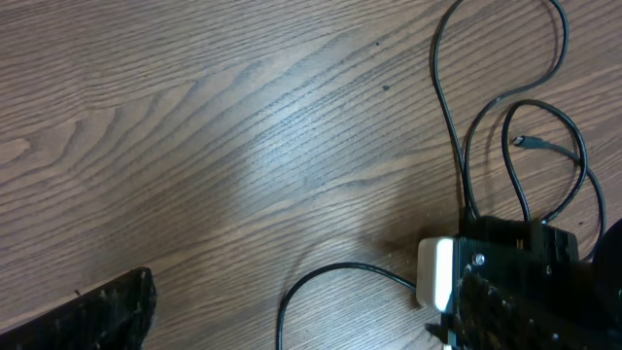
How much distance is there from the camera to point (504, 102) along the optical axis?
312 millimetres

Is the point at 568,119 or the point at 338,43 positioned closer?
the point at 338,43

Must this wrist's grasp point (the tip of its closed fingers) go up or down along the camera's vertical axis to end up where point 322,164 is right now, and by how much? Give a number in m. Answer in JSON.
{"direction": "up", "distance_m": 0.043}

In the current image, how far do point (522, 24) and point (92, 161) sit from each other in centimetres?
41.2

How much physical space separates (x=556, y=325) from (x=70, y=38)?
0.322m

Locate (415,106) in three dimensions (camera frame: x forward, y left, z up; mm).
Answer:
(294, -96, 64)

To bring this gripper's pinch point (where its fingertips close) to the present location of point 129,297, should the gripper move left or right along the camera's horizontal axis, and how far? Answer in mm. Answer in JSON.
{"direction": "left", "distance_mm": 47}

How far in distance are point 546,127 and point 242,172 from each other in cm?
30.9

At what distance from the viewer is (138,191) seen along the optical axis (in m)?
0.251

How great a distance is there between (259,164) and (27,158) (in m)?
0.173

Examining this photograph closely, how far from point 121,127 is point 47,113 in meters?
0.053

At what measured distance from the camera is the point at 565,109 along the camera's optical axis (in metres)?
0.326

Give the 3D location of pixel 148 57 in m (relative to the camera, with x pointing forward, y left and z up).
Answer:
(0.249, 0.130, 0.094)

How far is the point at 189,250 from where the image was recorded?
10.22 inches

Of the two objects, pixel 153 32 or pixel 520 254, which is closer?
pixel 520 254

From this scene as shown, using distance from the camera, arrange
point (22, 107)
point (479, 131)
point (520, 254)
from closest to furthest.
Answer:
1. point (520, 254)
2. point (22, 107)
3. point (479, 131)

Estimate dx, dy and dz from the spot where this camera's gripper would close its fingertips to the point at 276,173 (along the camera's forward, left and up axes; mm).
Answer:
(176, 30, 35)

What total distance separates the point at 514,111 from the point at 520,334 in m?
0.295

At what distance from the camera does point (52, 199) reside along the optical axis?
0.240 meters

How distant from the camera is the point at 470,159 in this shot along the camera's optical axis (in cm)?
30.7

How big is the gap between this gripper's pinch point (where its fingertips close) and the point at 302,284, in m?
0.193

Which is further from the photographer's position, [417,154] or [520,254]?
[417,154]

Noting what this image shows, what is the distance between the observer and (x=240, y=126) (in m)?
0.264

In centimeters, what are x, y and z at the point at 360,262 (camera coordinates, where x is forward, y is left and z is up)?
(28.8, -4.4, -7.9)

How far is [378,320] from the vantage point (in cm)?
29.4

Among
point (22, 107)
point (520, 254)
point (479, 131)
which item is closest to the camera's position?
point (520, 254)

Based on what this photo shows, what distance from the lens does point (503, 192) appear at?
0.315 meters
